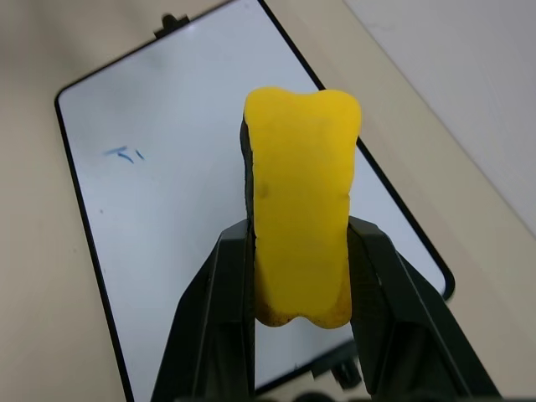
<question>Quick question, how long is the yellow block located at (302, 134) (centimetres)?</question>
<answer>6.0</answer>
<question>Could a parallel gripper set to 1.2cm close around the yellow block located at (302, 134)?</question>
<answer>No</answer>
